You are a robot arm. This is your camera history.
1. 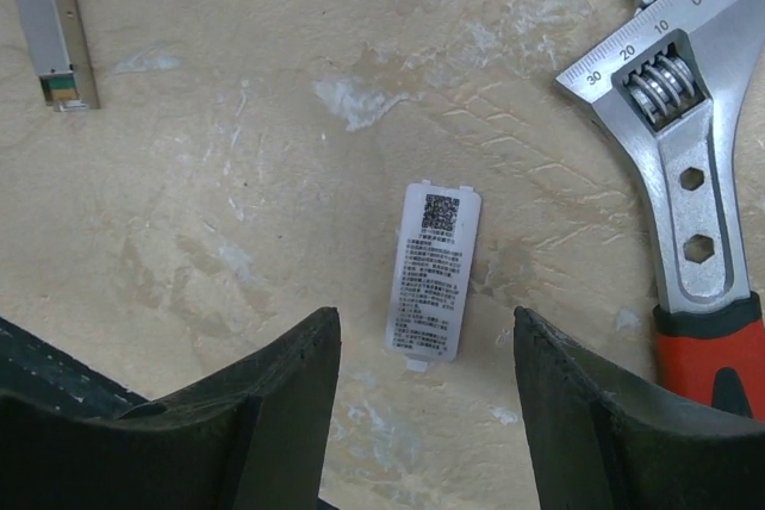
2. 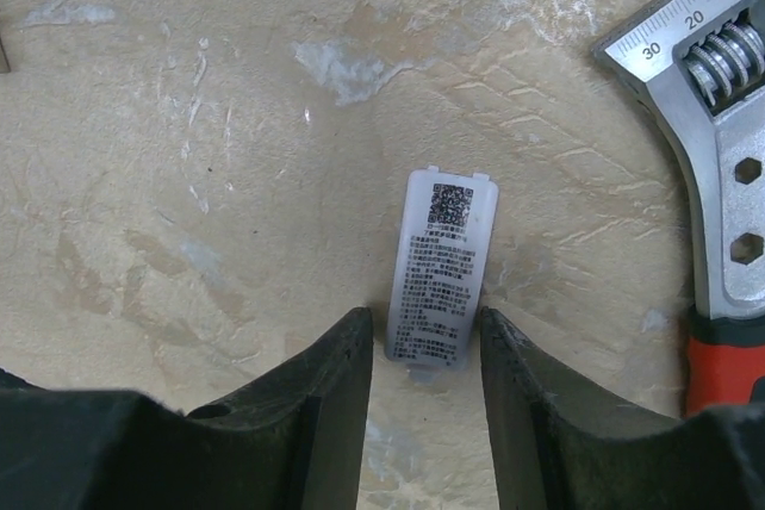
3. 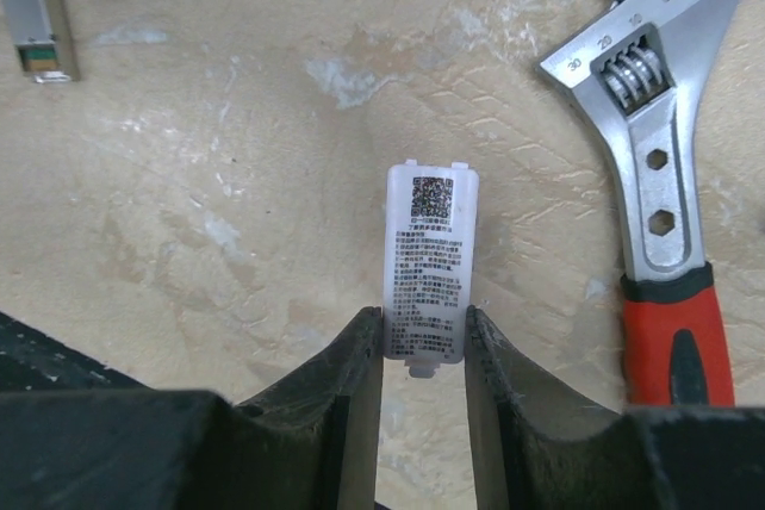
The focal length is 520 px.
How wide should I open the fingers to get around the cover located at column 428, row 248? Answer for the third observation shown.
2.4 centimetres
